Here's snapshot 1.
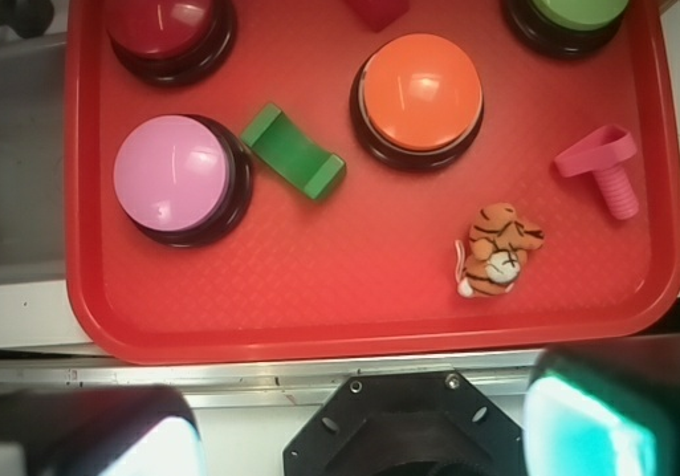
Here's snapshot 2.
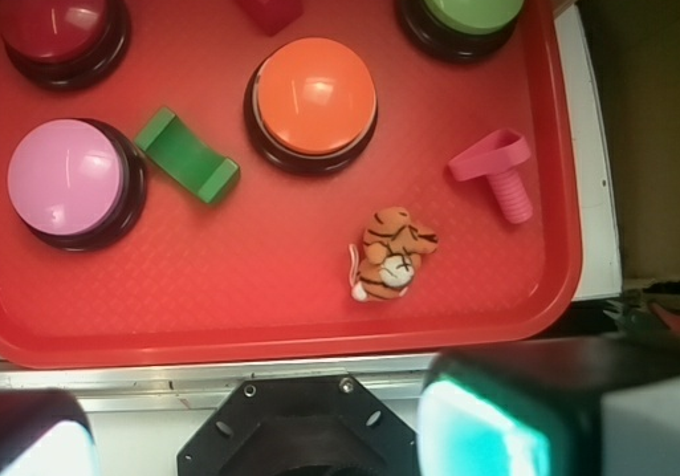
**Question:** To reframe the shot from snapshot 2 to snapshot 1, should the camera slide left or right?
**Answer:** Left

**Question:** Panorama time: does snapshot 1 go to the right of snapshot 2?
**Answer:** No

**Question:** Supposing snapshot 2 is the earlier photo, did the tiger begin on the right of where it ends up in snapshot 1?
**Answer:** No

